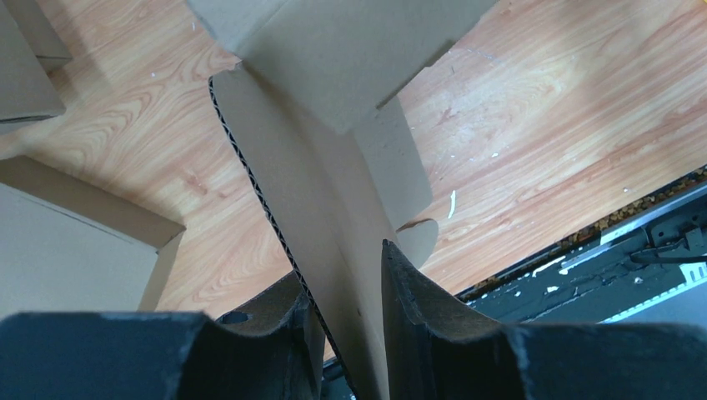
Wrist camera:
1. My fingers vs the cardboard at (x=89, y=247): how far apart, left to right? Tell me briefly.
Looks like 268 mm to the left.
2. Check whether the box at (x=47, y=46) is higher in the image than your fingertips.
Yes.
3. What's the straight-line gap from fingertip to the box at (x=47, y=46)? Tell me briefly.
Approximately 375 mm.
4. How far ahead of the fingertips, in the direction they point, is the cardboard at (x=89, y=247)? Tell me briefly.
Approx. 107 mm.
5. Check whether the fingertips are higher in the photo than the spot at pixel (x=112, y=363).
Yes.
